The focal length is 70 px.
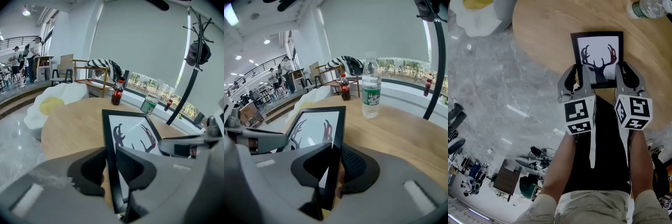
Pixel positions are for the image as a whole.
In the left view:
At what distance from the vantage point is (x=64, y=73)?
4.087 ft

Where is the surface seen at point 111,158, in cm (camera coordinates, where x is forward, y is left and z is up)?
(10.0, 0.0, -8.0)

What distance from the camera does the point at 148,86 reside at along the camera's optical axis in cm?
113.1

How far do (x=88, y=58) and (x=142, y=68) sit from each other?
1210mm

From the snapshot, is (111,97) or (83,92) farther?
(111,97)

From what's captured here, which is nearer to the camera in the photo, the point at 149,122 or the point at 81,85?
the point at 149,122

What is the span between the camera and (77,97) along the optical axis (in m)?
0.657

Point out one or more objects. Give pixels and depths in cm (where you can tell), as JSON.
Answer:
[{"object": "cola bottle", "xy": [116, 93], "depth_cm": 42.4}, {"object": "rail", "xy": [108, 131], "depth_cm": 12.9}, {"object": "black coat stand", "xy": [189, 88]}]

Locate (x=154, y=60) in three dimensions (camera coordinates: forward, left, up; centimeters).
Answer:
(79.6, -68.5, 81.7)

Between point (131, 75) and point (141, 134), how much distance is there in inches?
52.08

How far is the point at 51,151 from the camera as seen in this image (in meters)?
0.133

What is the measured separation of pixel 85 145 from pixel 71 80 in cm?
148.6

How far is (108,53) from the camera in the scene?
1.044 metres

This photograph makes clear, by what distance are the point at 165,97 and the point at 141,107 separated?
3.768 feet

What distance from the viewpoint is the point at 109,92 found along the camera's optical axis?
115.2 cm

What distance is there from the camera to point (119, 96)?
1.434 feet

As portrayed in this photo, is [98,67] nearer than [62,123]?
No

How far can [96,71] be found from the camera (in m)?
1.049
